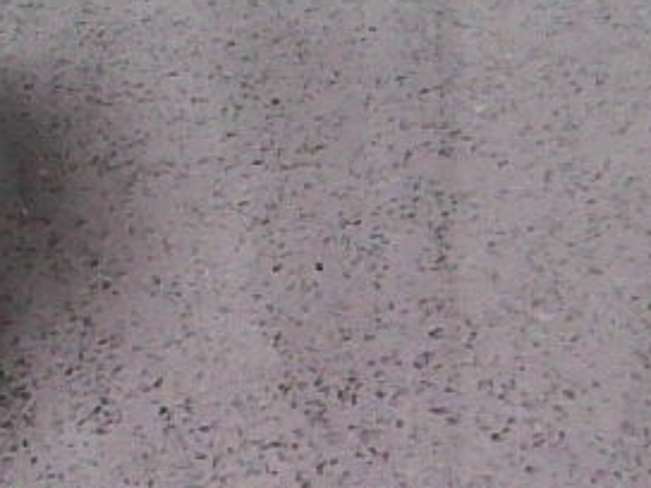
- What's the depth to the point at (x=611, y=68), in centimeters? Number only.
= 37.2
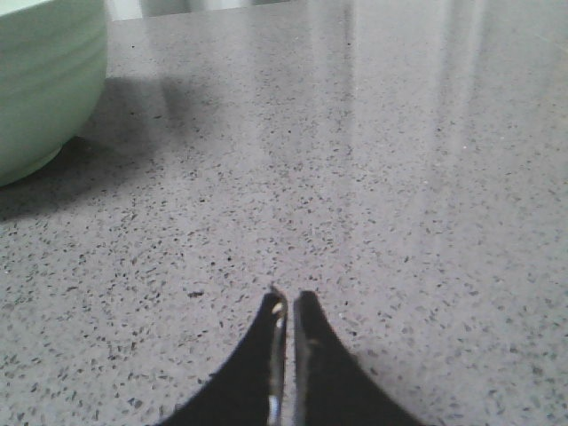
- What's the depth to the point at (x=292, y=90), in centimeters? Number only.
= 34.2
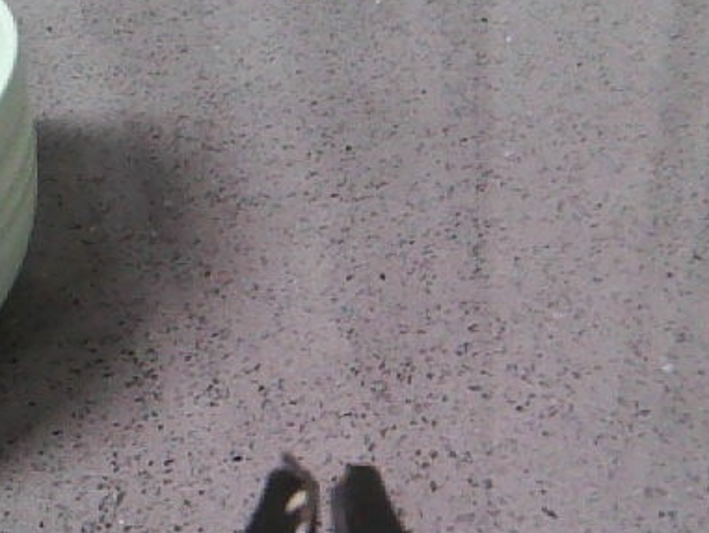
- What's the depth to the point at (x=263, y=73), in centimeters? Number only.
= 42.7
